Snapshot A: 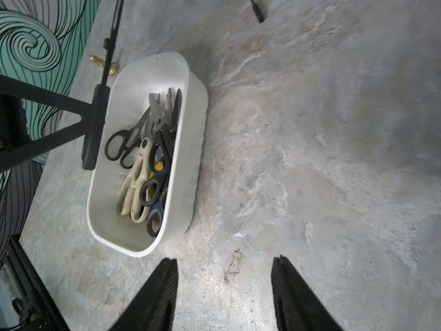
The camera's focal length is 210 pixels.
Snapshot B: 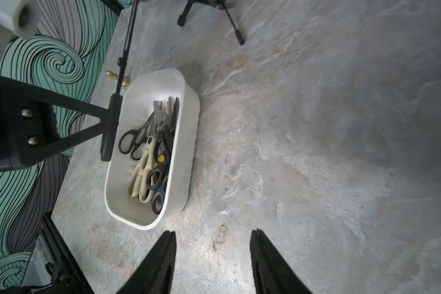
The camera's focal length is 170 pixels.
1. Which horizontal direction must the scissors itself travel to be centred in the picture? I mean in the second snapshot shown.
right
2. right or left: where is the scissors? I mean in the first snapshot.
left
